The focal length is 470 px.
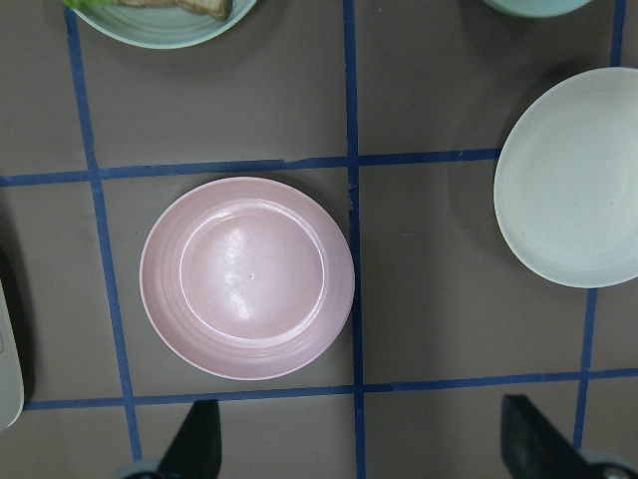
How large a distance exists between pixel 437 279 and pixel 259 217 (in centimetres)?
19.0

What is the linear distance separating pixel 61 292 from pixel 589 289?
54.1cm

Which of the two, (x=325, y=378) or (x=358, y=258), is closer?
(x=358, y=258)

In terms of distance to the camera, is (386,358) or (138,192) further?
(386,358)

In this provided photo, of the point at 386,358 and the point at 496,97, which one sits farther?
the point at 386,358

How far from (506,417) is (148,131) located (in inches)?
15.60

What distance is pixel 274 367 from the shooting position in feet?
1.572

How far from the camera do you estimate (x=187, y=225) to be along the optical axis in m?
0.449

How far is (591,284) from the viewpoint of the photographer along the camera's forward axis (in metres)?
0.452

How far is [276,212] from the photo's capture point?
1.482ft

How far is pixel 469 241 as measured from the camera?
1.525ft

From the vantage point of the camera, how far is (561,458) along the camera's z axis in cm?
10.7

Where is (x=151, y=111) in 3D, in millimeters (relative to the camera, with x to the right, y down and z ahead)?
(-161, -116, 424)

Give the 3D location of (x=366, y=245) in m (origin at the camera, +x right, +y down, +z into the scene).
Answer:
(0.039, 0.007, 0.465)

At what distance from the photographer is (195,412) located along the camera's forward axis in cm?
13.0

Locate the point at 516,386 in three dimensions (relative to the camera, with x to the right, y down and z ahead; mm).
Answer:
(208, 162, 511)

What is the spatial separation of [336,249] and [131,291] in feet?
0.699

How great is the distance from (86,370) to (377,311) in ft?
1.035

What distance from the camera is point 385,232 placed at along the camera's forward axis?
1.514 ft

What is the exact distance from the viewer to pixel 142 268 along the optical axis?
44.5 centimetres

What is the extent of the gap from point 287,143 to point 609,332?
0.393 meters
